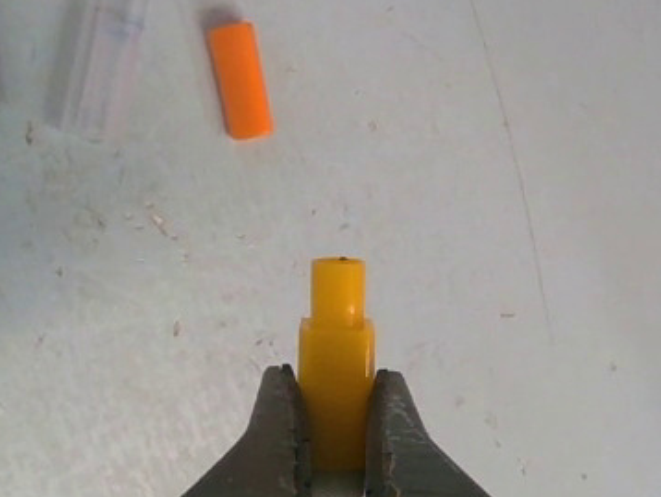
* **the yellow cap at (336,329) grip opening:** 1.2 centimeters
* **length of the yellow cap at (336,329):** 3.5 centimeters
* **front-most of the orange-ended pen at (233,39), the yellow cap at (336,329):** The yellow cap
